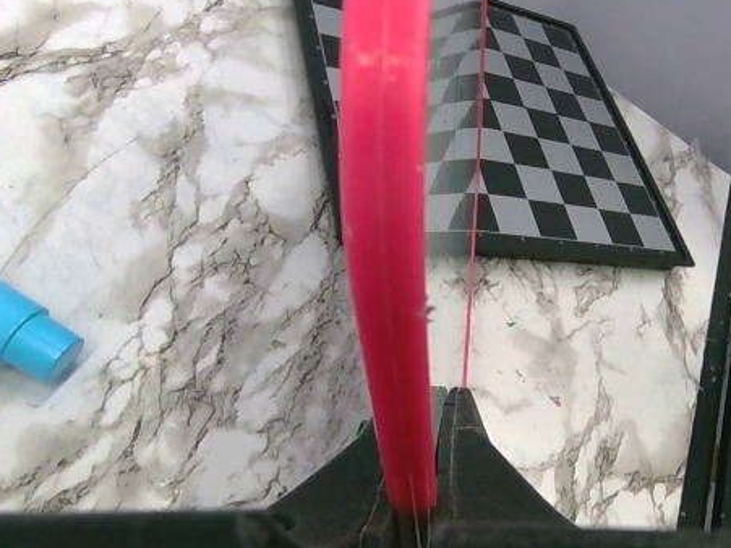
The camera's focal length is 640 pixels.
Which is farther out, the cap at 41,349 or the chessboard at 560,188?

The chessboard is deeper.

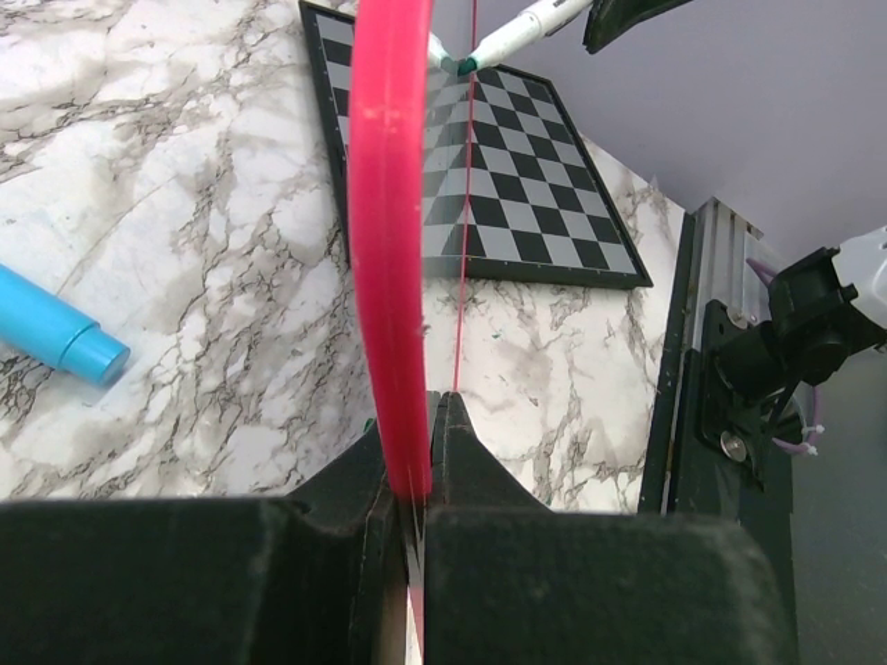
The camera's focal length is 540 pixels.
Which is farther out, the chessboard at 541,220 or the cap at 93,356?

The chessboard is deeper.

